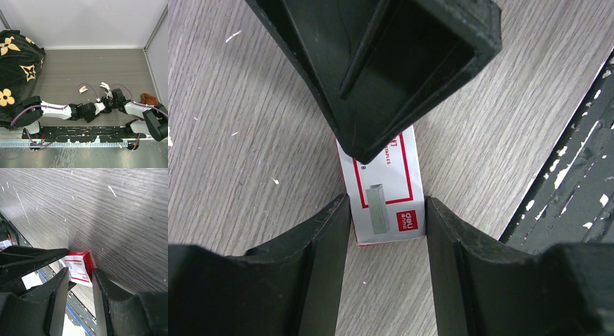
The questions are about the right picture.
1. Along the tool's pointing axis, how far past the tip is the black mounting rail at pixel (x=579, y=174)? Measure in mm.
11 millimeters
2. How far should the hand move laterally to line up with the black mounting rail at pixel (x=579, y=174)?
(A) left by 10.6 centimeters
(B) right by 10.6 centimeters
B
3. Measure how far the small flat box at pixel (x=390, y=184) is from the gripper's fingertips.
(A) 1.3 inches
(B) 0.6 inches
B
